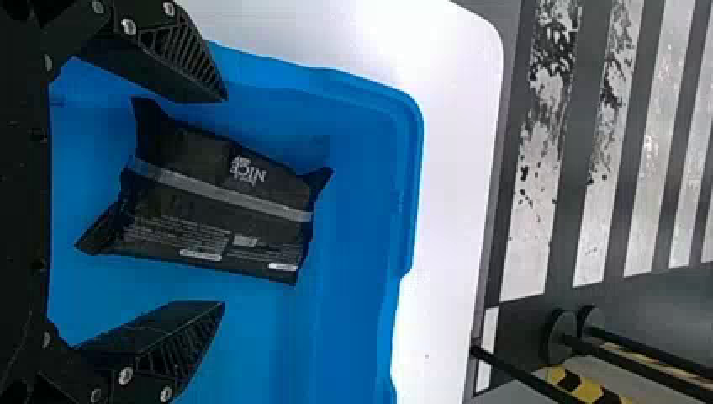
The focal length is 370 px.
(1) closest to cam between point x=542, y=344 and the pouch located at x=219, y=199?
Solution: Going with the pouch located at x=219, y=199.
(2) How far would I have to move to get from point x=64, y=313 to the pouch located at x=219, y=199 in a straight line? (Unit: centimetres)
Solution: I'd say 10.5 cm.
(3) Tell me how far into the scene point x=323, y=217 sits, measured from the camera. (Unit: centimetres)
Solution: Approximately 29.0 cm.
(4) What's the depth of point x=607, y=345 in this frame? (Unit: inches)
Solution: The depth is 93.1 in.
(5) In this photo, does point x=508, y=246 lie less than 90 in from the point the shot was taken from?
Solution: yep
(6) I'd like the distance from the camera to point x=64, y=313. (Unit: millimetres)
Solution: 202 mm or so.
